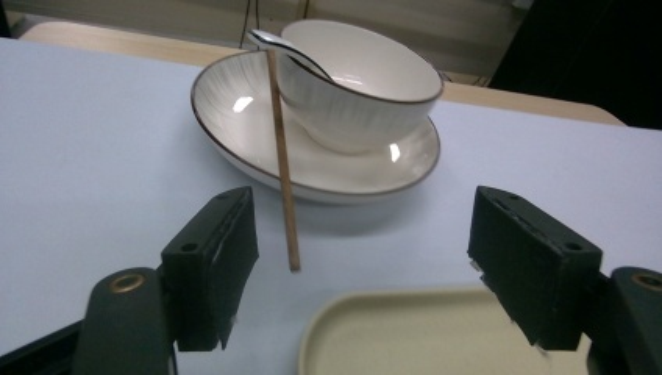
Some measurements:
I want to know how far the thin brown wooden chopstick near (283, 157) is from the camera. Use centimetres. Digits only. 19
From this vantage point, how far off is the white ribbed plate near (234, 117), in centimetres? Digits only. 25
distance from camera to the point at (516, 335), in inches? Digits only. 7
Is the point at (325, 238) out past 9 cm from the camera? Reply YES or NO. YES.
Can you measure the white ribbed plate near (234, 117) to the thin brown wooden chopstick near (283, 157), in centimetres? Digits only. 9
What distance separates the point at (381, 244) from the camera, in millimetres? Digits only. 210
